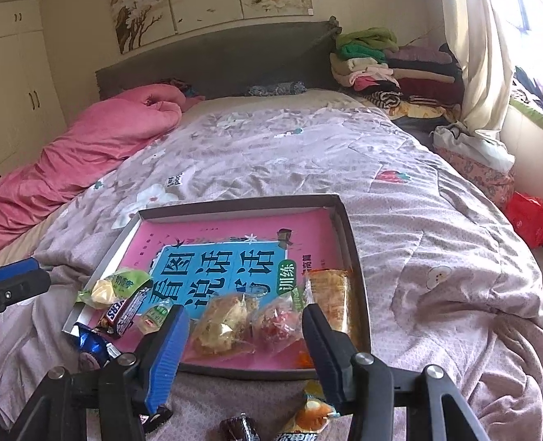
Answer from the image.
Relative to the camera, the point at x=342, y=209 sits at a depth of 30.6 cm.
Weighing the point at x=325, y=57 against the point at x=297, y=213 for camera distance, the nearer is the point at x=297, y=213.
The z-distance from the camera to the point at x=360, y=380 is 6.3 cm.
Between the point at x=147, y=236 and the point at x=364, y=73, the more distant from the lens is the point at x=364, y=73.
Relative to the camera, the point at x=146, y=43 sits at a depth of 171.9 cm.
